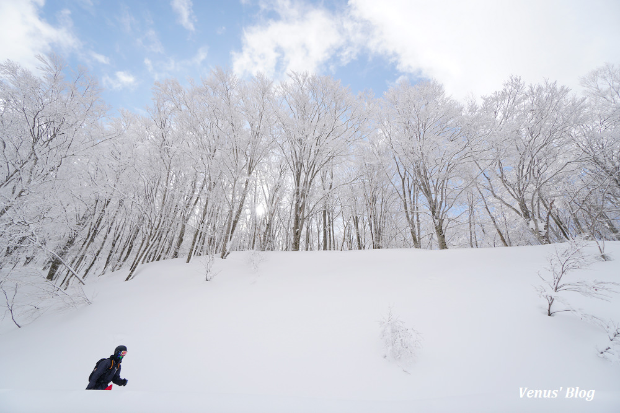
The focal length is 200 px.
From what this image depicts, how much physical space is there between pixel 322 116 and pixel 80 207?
44.9 feet

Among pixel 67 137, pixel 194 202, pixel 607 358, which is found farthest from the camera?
pixel 194 202

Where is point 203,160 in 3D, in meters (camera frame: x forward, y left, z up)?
(10.29, 5.48, 2.40)

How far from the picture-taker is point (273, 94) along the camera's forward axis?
10578 millimetres

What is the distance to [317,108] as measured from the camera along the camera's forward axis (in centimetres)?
1084

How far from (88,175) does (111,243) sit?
7.95 m

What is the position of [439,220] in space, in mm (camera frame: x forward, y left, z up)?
(10273, -6650, -734)

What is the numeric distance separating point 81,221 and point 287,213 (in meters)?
11.5

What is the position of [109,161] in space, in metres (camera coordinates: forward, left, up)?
(9.56, 9.60, 2.17)

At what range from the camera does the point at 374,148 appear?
13062mm

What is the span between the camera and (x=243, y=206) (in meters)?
10.1

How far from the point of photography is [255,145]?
10.2 m

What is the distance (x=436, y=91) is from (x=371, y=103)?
3.38 metres

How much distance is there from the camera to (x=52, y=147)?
6.30 m

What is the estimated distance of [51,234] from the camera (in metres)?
8.88

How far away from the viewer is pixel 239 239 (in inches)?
845

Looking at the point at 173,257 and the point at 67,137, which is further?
the point at 173,257

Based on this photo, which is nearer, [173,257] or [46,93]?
[46,93]

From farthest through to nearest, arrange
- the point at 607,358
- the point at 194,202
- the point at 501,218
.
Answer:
the point at 501,218
the point at 194,202
the point at 607,358

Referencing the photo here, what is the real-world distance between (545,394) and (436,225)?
8.57 meters

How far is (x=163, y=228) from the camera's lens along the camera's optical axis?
10.8 m

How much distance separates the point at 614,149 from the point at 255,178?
1692 cm

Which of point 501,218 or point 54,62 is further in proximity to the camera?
point 501,218
